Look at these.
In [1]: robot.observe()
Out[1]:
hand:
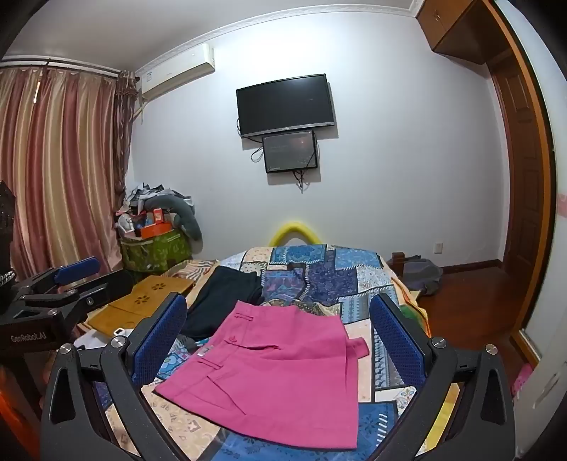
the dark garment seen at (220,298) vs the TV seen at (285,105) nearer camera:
The dark garment.
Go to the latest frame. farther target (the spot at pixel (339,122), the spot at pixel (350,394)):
The spot at pixel (339,122).
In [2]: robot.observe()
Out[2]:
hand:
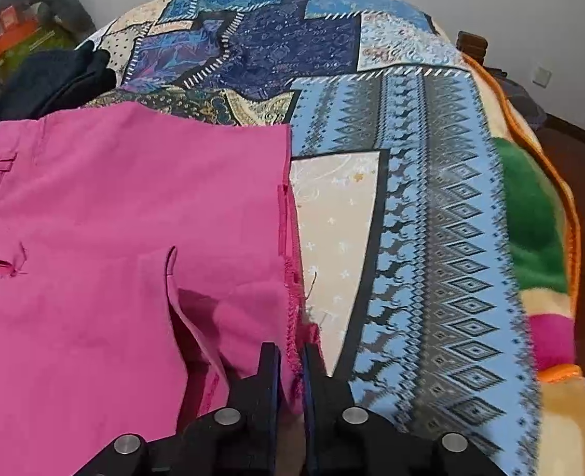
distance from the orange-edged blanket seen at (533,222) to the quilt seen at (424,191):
0.08 m.
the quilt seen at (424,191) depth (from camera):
0.20 m.
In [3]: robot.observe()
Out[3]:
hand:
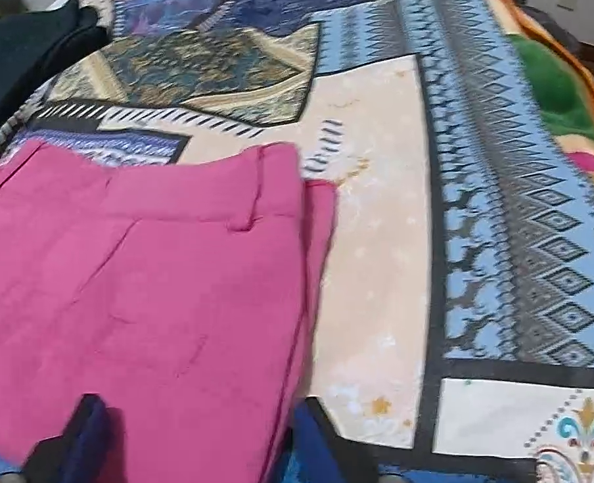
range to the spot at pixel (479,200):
0.17 m.
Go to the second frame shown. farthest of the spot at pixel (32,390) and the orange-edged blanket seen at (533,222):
The orange-edged blanket seen at (533,222).
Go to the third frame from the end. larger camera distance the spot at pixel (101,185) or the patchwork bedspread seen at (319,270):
The spot at pixel (101,185).
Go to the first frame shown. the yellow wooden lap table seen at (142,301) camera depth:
0.82 m.
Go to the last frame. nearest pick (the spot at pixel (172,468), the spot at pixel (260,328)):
The spot at pixel (172,468).
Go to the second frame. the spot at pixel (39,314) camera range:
0.13 m.
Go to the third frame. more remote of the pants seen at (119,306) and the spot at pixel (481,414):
The pants seen at (119,306).
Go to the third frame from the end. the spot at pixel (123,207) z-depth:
1.77 m.
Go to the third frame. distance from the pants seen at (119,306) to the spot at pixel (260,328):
0.05 m.
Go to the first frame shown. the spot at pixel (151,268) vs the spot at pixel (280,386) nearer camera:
The spot at pixel (280,386).
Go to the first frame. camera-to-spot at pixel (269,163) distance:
1.59 m.
